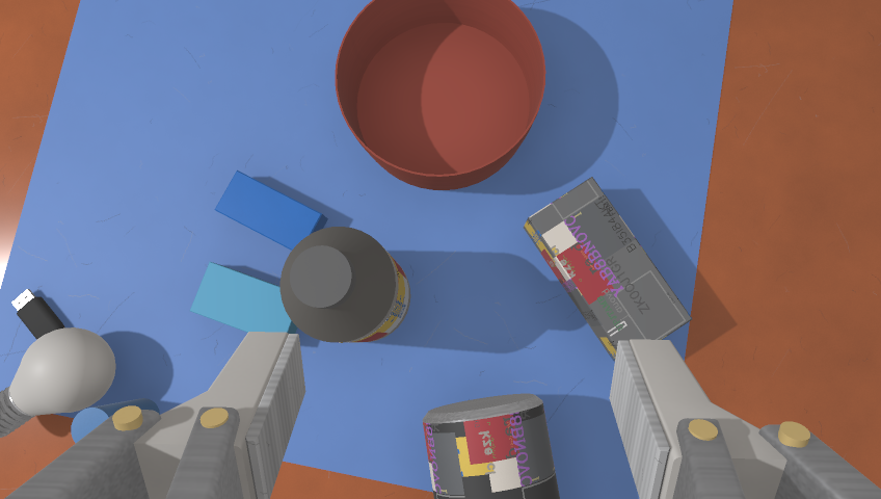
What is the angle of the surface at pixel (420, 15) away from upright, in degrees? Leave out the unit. 6
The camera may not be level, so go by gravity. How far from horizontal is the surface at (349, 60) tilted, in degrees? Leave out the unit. 86
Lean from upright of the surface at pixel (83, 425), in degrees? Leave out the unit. 90
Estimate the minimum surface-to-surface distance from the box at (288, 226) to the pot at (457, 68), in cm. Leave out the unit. 5.0
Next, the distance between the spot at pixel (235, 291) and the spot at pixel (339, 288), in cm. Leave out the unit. 14.7
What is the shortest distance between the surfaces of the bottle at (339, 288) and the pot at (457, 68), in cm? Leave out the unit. 4.8
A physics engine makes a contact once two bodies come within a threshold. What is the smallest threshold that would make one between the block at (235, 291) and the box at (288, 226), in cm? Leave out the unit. 2.4
